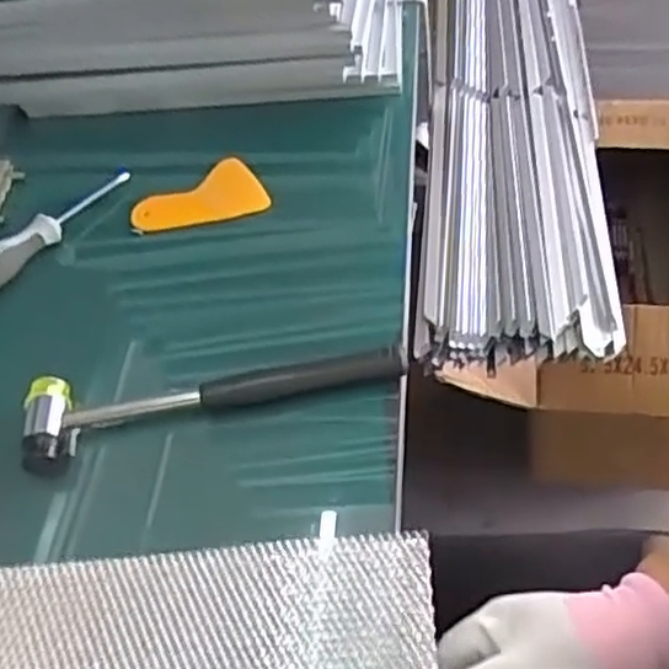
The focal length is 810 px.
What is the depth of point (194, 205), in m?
0.66
